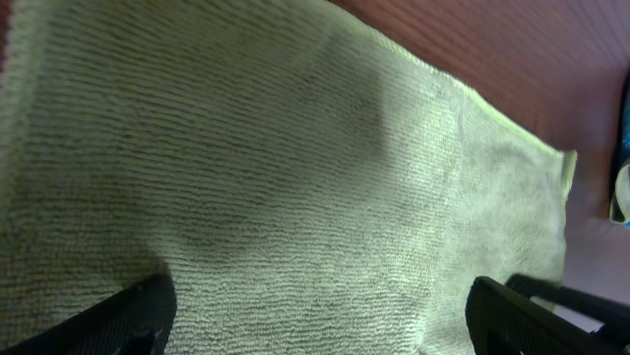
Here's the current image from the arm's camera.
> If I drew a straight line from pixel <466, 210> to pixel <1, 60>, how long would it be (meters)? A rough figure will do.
Somewhere around 0.21 m.
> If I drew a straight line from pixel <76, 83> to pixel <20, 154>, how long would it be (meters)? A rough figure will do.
Somewhere around 0.02 m.
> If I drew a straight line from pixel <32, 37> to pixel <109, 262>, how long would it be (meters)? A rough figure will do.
Somewhere around 0.06 m.
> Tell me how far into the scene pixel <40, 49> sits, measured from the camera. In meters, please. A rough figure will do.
It's roughly 0.08 m from the lens.
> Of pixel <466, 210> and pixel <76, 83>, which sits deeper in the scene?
Pixel <466, 210>, I'd say.
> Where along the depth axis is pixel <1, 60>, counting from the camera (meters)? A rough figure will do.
Maybe 0.07 m.
